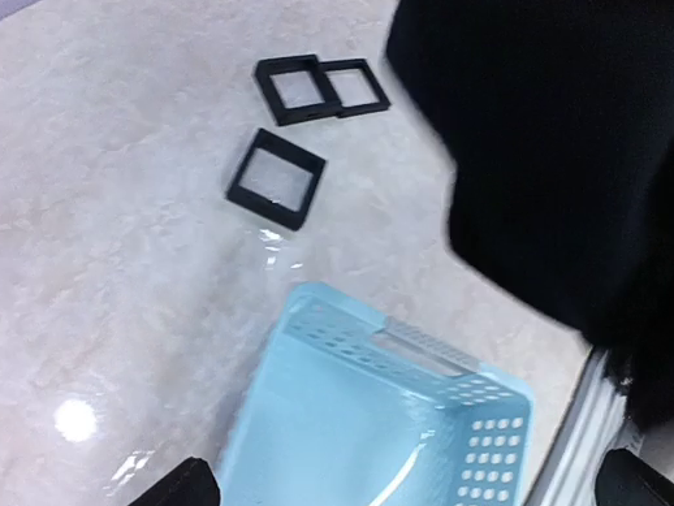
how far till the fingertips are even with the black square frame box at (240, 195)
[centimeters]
27.5 cm
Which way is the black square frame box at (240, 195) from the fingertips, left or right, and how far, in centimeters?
12.8 cm left
